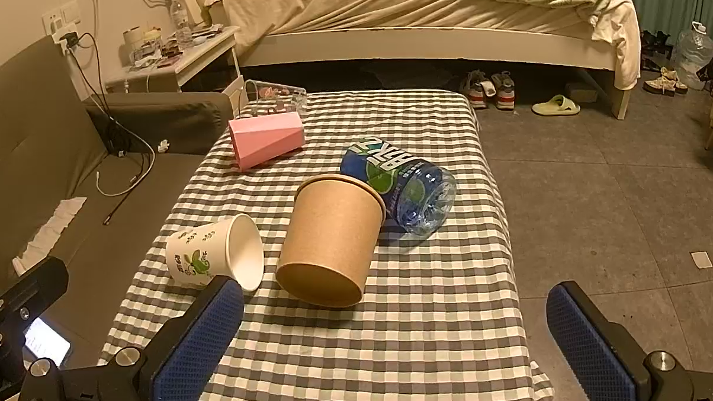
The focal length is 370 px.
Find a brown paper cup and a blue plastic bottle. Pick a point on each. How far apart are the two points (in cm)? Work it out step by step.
Brown paper cup: pixel (326, 257), depth: about 26.1 cm
Blue plastic bottle: pixel (418, 190), depth: about 34.0 cm
Offset in the image plane: about 8.6 cm
Depth offset = 34.0 - 26.1 = 7.9 cm
Total distance = sqrt(offset in the image plane^2 + depth offset^2) = sqrt(8.6^2 + 7.9^2) = 11.7 cm
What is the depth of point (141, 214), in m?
0.689
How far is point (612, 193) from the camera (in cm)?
114.5
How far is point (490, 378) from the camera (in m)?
0.243
